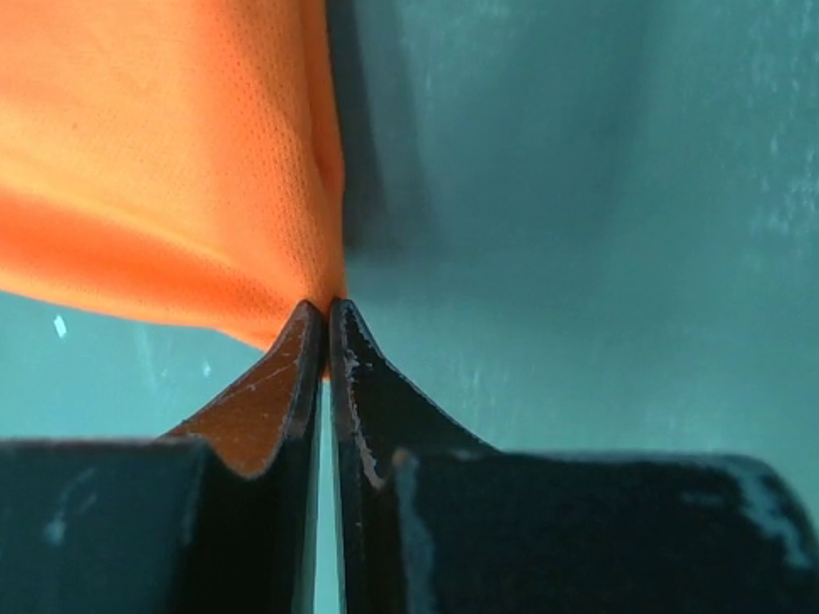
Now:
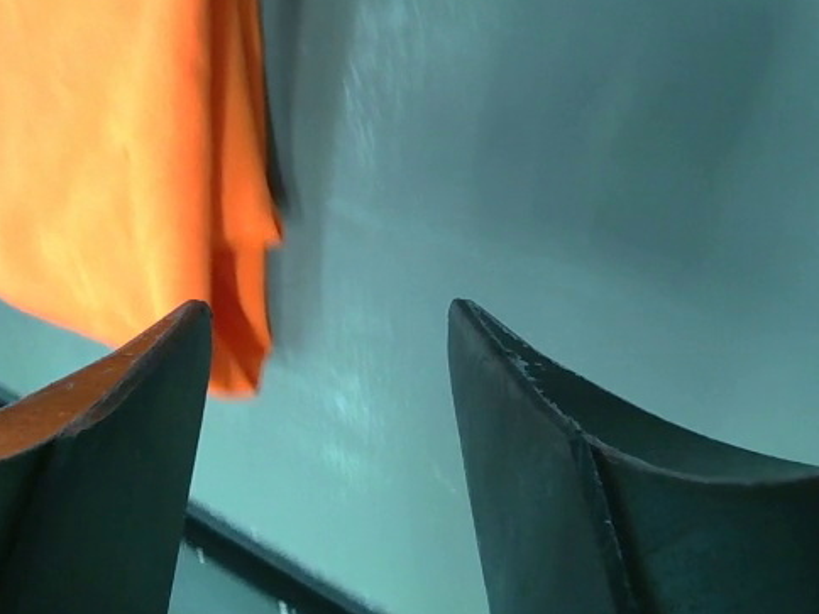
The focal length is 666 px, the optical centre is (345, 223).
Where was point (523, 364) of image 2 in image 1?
on the gripper
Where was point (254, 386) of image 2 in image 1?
hidden
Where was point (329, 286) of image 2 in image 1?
hidden
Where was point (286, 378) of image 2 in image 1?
hidden
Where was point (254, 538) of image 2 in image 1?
hidden
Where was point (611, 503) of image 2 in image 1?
on the gripper
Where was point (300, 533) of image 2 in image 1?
hidden
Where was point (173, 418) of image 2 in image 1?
on the gripper
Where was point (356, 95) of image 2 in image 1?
hidden
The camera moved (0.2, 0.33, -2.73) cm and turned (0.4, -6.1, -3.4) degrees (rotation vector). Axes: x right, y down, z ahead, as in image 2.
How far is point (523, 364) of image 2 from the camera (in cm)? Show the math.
Same point in image 1: it moves with the camera, so can't triangulate
Depth ≈ 10.3 cm
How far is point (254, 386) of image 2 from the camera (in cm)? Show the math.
Same point in image 1: hidden, so can't triangulate
Depth ≈ 23.1 cm
